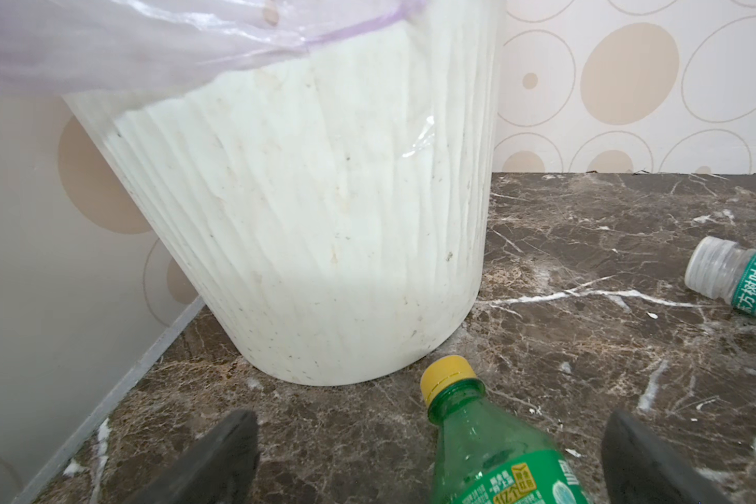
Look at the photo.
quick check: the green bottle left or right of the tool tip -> Right.
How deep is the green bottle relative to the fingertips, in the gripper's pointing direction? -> 1.0 cm.
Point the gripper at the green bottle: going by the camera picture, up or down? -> Down.
